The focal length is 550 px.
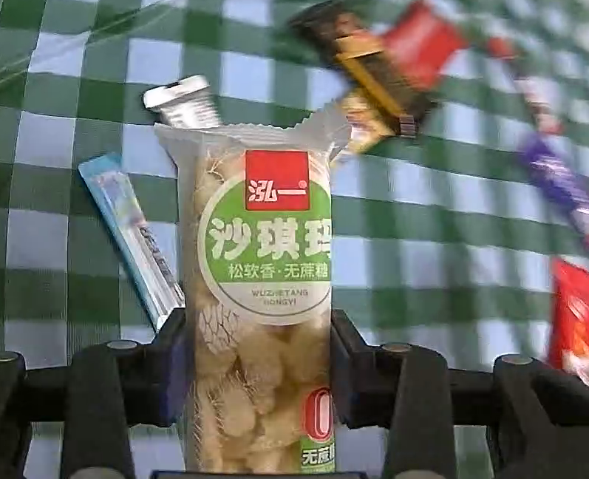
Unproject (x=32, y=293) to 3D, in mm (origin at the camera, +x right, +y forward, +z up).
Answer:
(-132, 256, -29)

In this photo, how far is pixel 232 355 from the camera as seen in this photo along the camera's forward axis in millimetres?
137

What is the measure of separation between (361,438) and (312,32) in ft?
0.875

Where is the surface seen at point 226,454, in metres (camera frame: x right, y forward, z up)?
(-0.017, 0.136, -0.057)

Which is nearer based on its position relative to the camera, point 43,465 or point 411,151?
point 43,465

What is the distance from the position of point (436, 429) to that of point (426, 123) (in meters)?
0.354

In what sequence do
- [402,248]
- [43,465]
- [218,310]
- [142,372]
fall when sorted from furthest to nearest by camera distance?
[402,248]
[43,465]
[218,310]
[142,372]

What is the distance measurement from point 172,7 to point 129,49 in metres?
0.045

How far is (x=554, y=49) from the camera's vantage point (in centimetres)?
51.3

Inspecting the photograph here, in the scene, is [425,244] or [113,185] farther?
[425,244]

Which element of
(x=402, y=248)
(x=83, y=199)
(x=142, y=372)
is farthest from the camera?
(x=402, y=248)

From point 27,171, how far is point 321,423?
218 millimetres

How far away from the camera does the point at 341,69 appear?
36.3 cm

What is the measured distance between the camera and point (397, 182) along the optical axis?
14.75 inches

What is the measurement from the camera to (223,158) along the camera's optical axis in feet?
0.459

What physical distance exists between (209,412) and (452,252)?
27.9 cm

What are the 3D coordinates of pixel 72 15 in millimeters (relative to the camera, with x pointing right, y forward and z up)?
(-138, 301, 138)

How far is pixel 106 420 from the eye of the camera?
7.4cm

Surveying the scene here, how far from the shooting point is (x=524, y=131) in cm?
45.0

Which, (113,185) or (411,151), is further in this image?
(411,151)

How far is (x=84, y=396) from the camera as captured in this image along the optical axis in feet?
0.265

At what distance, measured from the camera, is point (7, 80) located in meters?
0.278

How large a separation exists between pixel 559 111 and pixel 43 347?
1.585ft
